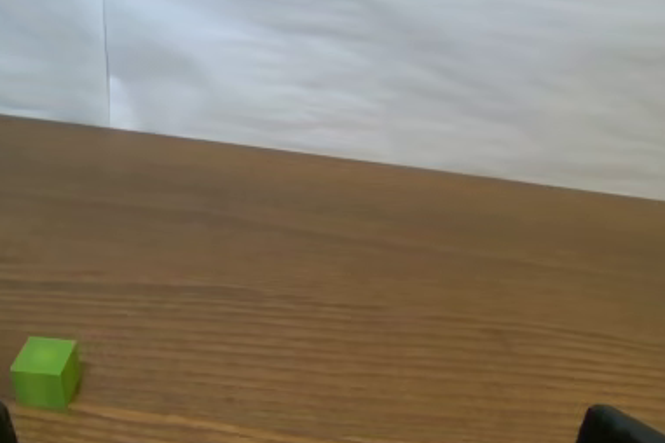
Query: How about the green cube at 44,367, does it exceed 1.4 cm across?
A) Yes
B) No
Result: A) Yes
Query: From this vantage point, how far off is the green cube at 44,367?
A) 30.2 cm
B) 15.5 cm
Result: A) 30.2 cm
